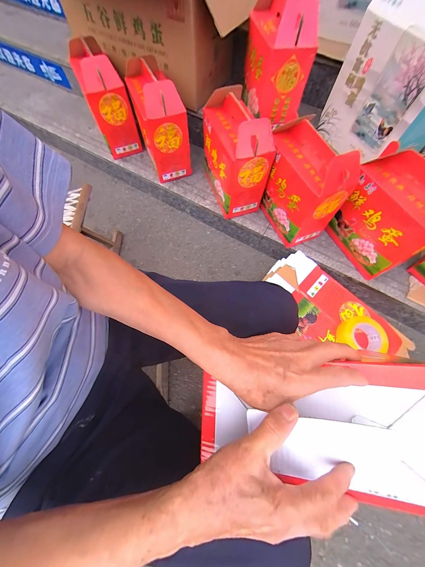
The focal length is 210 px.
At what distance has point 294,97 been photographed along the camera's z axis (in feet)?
2.523

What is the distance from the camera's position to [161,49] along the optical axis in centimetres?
77.6

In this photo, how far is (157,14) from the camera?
0.697 meters

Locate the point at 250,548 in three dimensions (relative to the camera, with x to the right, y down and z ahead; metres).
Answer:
(0.042, 0.291, 0.235)

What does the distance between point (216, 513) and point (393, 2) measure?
43.55 inches

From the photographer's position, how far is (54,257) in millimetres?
238

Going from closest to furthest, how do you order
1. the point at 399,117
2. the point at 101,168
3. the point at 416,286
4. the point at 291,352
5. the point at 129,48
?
the point at 291,352
the point at 399,117
the point at 416,286
the point at 129,48
the point at 101,168

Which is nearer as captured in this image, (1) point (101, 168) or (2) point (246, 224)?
(2) point (246, 224)

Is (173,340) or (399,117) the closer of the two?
(173,340)

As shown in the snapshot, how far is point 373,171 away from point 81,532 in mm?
910

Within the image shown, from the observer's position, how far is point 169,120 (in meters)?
0.724

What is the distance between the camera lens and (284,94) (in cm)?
74.5

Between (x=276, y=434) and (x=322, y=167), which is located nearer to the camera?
(x=276, y=434)

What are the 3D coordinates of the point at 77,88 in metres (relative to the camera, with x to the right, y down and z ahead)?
(-0.717, -1.036, 1.135)

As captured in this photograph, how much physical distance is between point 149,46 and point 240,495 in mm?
1238

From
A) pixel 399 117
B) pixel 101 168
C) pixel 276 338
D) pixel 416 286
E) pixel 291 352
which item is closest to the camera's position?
pixel 291 352

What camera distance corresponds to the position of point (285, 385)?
222 millimetres

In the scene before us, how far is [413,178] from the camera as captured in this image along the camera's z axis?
61.3 centimetres

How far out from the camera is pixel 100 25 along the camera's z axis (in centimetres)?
80.8

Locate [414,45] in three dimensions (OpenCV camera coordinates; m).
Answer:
(0.495, -0.581, 0.524)

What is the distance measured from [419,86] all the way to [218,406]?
872mm

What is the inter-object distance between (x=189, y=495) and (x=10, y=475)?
211 mm

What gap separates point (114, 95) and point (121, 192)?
15.00 inches
